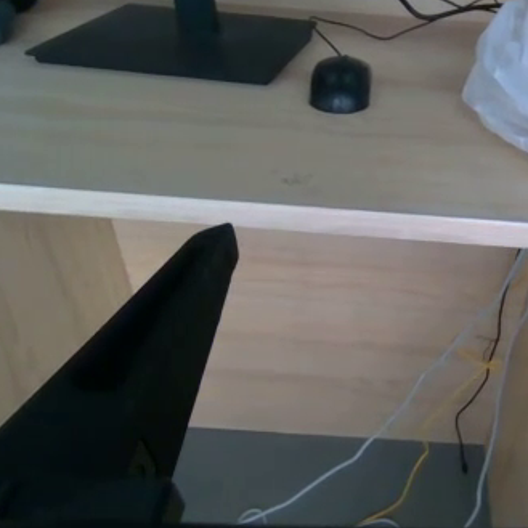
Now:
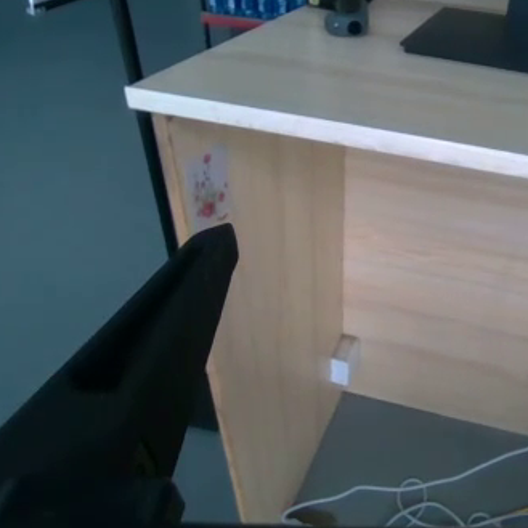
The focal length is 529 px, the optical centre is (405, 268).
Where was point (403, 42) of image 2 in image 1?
[32, 50]
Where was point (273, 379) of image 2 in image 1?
hidden
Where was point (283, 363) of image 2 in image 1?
hidden
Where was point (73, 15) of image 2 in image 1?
out of view
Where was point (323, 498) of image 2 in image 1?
out of view
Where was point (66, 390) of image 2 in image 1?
on the gripper
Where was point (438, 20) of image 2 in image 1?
[111, 20]
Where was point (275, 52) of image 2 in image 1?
out of view
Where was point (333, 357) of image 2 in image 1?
hidden
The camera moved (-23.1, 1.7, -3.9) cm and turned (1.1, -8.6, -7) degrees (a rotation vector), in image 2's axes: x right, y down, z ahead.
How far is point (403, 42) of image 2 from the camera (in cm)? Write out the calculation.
Match in image 1: (32, 50)
Lens distortion: too large to triangulate
Depth ≈ 56.0 cm
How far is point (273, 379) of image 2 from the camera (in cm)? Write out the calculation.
Match in image 1: hidden, so can't triangulate
Depth ≈ 84.7 cm
